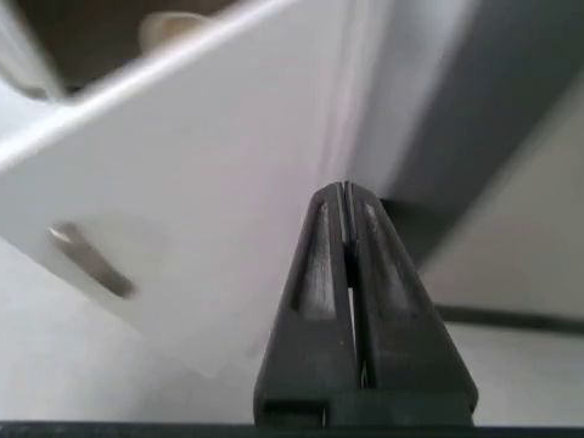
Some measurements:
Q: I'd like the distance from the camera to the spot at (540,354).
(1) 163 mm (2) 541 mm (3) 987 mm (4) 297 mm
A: 3
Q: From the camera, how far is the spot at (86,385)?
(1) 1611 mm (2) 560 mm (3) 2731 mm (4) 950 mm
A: 4
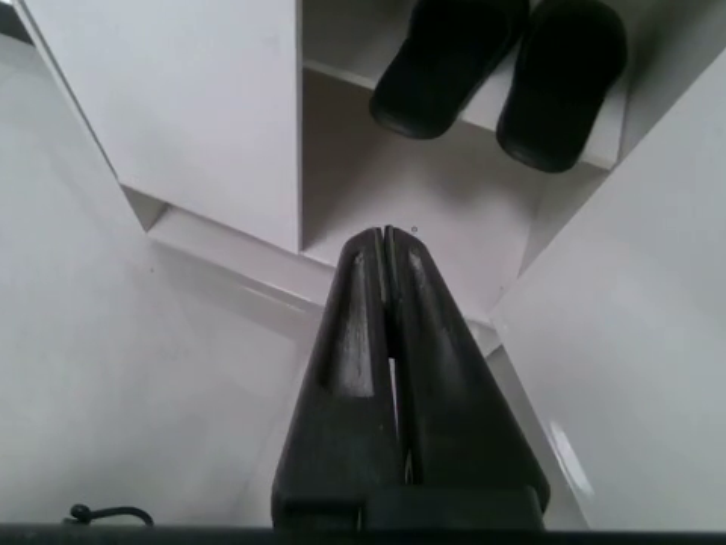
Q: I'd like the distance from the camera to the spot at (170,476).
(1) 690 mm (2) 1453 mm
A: 1
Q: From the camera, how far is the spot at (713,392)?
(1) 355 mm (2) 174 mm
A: 1
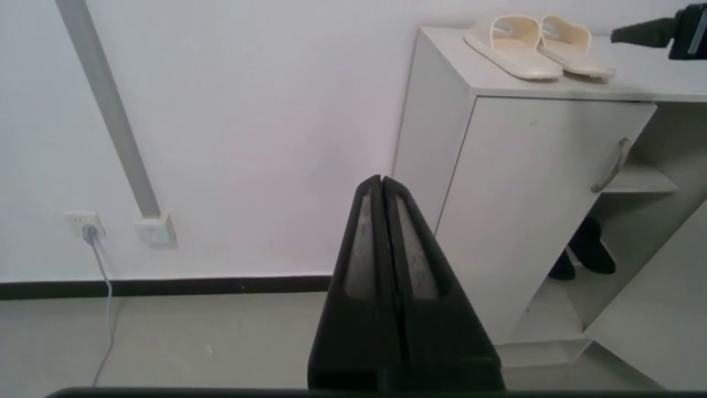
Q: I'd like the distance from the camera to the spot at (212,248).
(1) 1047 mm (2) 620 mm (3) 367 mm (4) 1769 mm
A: 1
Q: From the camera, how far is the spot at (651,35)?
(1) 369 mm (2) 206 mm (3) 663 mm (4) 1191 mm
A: 1
